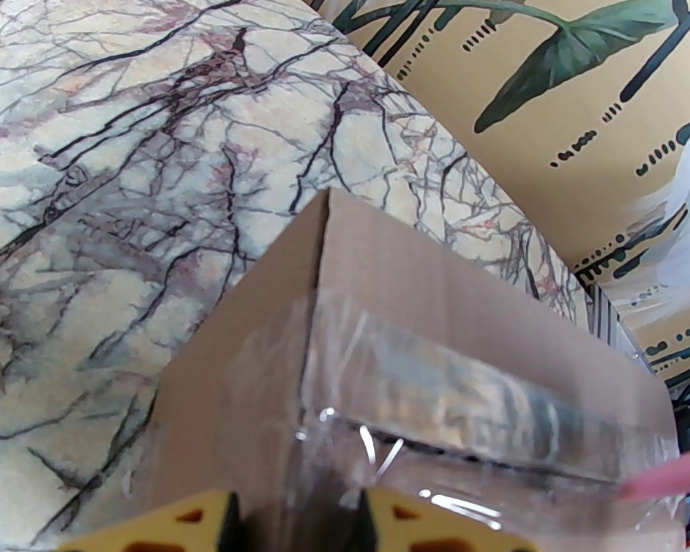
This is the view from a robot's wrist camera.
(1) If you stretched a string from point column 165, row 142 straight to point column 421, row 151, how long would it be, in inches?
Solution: 11.4
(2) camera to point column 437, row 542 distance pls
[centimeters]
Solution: 7.1
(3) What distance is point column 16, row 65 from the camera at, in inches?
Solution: 10.4
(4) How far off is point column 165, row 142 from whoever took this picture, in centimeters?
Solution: 31.4
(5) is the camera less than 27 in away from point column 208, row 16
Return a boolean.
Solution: True
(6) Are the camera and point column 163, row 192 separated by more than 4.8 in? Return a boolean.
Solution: True
